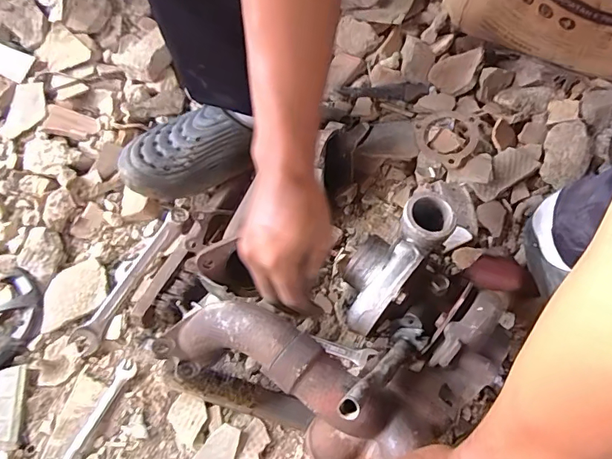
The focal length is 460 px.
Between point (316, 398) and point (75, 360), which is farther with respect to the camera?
point (75, 360)

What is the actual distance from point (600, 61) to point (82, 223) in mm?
702

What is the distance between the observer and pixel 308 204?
413 millimetres

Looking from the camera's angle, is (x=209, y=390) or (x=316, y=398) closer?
(x=316, y=398)

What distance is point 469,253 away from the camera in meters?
0.54

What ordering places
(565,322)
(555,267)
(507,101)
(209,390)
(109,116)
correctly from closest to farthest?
(565,322)
(555,267)
(209,390)
(507,101)
(109,116)

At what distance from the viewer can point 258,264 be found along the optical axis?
0.42 m

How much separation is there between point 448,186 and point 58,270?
0.51 meters

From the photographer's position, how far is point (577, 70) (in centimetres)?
58.7

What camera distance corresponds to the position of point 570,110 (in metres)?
0.59

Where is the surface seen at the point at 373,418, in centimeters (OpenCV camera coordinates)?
(5.8, 16.0, 37.9)

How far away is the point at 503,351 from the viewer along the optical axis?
402 millimetres

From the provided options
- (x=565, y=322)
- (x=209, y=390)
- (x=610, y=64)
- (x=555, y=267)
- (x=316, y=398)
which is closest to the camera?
(x=565, y=322)

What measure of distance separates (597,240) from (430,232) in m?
0.23

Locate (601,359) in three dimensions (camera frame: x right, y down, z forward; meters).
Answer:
(0.112, 0.049, 0.161)

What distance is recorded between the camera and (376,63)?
0.71 metres

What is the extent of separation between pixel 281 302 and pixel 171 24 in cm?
30.3

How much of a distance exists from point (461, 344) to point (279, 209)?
200 mm

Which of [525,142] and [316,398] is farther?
[525,142]

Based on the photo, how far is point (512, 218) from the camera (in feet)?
1.85

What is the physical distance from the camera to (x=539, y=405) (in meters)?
0.20

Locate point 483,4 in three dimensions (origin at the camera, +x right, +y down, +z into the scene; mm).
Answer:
(237, -300, 593)

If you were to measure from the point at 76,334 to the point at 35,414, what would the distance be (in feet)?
0.30
